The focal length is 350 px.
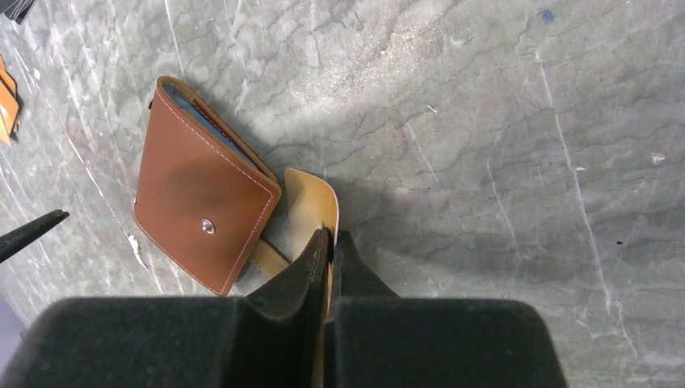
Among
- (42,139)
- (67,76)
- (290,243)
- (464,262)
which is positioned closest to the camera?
(464,262)

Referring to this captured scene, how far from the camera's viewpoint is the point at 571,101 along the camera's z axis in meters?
0.098

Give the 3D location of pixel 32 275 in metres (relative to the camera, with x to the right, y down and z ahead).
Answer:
(-0.390, 0.102, 0.428)

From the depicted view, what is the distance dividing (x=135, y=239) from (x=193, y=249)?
10.0cm

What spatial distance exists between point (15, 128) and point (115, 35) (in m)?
0.176

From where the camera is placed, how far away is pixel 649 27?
3.32 inches

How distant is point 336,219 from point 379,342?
0.118 m

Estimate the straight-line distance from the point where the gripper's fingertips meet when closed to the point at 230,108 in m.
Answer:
0.075

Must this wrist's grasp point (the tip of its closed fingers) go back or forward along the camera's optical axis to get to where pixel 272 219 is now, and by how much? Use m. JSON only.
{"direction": "forward", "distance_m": 0.026}

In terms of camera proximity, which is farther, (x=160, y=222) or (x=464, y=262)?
(x=160, y=222)

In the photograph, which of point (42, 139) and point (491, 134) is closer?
point (491, 134)

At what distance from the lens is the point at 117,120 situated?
8.05 inches

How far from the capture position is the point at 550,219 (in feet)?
0.374

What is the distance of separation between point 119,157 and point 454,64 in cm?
21.0

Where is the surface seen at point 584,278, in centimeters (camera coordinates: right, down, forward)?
(7.9, 2.9, 11.7)

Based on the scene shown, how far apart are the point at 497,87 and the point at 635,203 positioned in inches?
2.04

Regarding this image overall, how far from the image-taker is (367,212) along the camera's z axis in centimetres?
14.7

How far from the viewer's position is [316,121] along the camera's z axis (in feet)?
0.460

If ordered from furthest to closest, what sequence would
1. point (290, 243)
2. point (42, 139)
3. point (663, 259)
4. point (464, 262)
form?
point (42, 139) > point (290, 243) > point (464, 262) > point (663, 259)

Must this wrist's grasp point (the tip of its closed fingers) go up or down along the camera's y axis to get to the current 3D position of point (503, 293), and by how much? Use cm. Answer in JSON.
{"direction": "down", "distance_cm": 2.0}

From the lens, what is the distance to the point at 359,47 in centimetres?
12.0

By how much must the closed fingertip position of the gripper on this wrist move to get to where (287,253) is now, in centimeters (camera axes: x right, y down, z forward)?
(-2.6, 1.3, 3.2)

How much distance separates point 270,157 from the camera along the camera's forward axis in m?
0.160

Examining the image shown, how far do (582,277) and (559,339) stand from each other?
3.0cm

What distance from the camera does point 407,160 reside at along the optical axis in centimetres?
12.9

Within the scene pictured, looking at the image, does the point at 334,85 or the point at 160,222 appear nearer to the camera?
the point at 334,85

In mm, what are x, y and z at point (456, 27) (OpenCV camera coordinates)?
(32, -49, 103)
